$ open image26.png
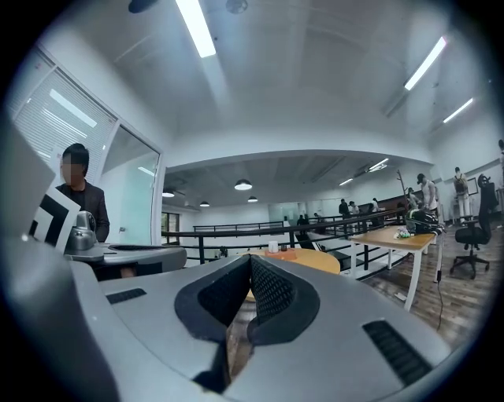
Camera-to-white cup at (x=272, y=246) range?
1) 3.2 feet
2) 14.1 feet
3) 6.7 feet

1) 3.2 feet

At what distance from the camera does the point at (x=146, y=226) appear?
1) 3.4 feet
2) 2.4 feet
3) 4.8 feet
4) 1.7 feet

3) 4.8 feet

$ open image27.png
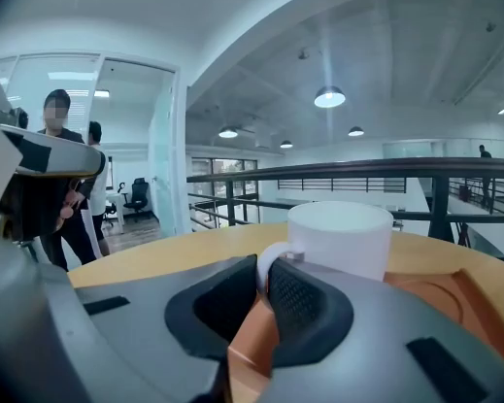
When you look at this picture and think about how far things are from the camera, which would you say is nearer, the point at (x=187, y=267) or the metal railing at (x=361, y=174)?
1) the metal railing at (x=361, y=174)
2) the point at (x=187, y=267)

2) the point at (x=187, y=267)

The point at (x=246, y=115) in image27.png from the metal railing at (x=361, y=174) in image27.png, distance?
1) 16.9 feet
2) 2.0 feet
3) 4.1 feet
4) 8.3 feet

1) 16.9 feet

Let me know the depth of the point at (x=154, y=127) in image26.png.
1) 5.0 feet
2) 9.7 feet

1) 5.0 feet

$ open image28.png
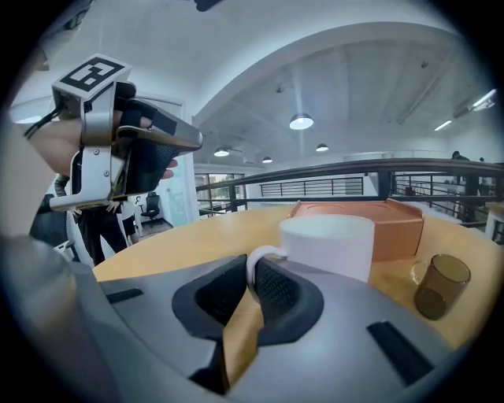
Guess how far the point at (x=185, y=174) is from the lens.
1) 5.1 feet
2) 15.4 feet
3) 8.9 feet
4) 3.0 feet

1) 5.1 feet

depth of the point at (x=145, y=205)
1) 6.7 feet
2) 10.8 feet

2) 10.8 feet

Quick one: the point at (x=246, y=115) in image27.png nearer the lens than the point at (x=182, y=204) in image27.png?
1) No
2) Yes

1) No

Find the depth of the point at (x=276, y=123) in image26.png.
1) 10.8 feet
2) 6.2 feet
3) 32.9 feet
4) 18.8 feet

2) 6.2 feet

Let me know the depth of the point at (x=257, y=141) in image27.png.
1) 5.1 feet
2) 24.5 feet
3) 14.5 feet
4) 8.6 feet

3) 14.5 feet

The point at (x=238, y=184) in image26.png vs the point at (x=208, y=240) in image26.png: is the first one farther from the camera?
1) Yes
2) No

2) No

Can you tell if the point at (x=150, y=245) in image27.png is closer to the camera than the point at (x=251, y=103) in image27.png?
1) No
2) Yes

2) Yes

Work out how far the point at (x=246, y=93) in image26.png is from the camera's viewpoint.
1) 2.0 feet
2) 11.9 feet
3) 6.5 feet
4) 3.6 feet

3) 6.5 feet

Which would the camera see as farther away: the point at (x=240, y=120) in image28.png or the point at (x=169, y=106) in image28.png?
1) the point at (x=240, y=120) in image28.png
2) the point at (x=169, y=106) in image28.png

1) the point at (x=240, y=120) in image28.png

